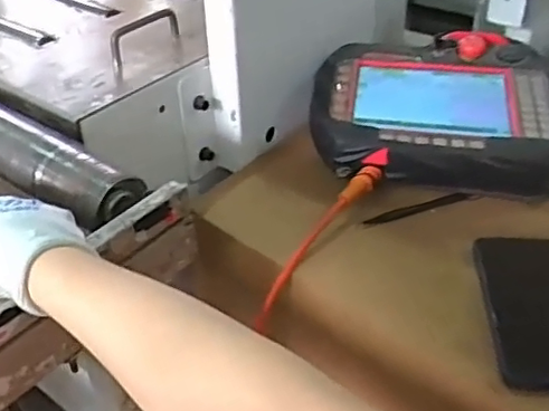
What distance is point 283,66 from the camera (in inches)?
38.19

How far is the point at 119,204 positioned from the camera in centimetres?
53.0

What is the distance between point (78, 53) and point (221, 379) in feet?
1.661

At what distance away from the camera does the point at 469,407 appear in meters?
0.539

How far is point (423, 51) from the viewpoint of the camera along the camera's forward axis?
0.848 meters

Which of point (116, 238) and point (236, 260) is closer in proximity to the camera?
point (116, 238)

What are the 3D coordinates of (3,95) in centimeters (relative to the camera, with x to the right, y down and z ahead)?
(-27.7, -11.3, 67.2)

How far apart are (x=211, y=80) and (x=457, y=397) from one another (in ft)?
1.315

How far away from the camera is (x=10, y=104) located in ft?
2.164

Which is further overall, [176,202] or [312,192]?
[312,192]

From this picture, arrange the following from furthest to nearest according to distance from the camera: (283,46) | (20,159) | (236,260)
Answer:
(283,46), (236,260), (20,159)

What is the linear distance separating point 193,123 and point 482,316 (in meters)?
0.362

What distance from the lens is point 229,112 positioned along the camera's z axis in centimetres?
73.2

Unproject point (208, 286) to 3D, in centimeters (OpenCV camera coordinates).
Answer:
(-7.7, 9.5, 78.0)

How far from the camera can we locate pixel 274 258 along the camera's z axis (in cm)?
68.2

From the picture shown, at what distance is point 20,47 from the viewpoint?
29.46 inches

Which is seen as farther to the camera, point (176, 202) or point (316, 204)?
point (316, 204)

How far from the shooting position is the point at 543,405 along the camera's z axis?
0.517 meters

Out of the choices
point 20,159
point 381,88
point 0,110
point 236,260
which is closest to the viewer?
point 20,159

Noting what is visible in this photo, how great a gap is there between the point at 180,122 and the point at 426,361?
0.352 metres

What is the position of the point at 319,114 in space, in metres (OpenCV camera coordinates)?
(0.048, -0.098, 0.723)

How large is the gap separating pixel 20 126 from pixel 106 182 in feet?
0.435

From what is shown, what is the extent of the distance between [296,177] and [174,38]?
0.680 feet
